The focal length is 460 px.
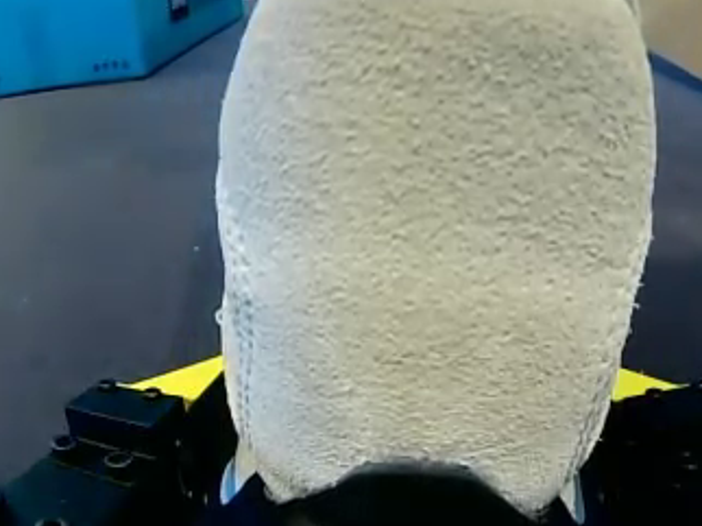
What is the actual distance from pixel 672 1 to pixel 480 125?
251.7 centimetres

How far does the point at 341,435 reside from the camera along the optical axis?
6.7cm

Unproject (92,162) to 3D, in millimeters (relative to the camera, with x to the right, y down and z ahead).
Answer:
(-180, -61, 276)

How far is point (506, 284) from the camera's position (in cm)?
5.7

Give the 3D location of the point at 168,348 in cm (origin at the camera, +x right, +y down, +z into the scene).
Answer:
(-6.5, 3.2, 15.5)

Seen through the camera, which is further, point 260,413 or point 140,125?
point 140,125

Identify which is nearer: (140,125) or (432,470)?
(432,470)

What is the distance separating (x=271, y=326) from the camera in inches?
2.59

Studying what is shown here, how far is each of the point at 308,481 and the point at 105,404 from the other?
38 mm

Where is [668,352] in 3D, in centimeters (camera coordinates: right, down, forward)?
(11.1, 3.7, 13.5)

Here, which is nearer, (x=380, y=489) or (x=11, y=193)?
(x=380, y=489)

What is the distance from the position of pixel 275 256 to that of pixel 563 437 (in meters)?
0.05

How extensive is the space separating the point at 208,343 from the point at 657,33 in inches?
98.52

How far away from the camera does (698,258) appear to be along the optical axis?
171 mm

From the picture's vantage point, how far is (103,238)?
8.14 inches

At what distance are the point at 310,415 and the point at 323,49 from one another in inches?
2.03

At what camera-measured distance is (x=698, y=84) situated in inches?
15.14

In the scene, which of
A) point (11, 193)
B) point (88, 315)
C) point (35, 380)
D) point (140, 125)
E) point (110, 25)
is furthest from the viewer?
point (110, 25)

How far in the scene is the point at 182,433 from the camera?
0.08 metres

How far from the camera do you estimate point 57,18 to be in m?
0.38

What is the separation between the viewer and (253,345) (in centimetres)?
6.9

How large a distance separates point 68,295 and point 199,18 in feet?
1.64

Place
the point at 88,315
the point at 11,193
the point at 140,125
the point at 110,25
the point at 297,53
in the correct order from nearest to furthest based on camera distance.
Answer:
the point at 297,53, the point at 88,315, the point at 11,193, the point at 140,125, the point at 110,25
